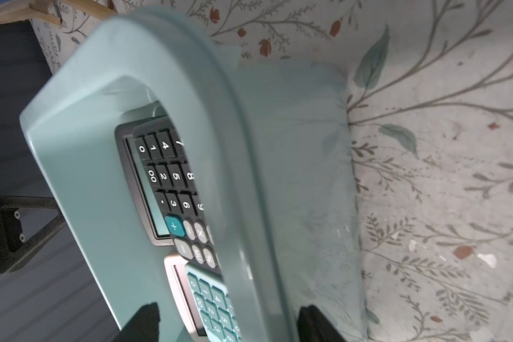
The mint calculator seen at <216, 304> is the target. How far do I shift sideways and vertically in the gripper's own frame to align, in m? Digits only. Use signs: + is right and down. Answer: (-0.013, 0.095)
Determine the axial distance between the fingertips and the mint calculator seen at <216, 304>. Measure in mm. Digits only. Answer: 79
